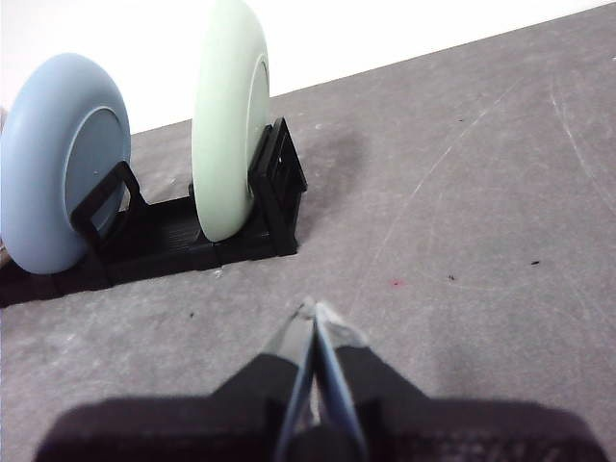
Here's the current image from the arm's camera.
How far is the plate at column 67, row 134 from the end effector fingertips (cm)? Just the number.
29.5
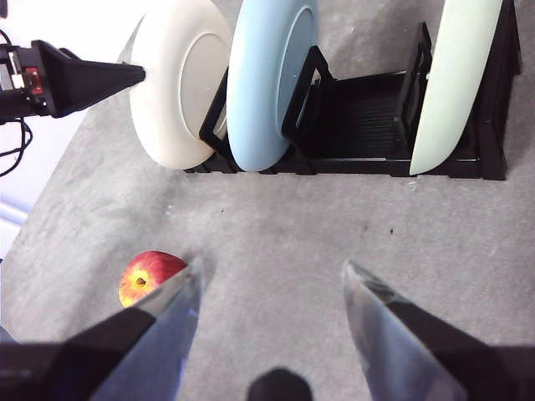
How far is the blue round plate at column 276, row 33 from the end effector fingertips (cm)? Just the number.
21.3
